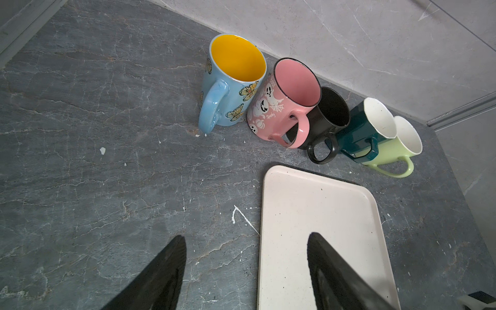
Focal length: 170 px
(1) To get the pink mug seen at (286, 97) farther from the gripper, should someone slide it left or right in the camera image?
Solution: right
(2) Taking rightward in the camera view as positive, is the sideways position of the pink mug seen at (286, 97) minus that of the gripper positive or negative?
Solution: positive
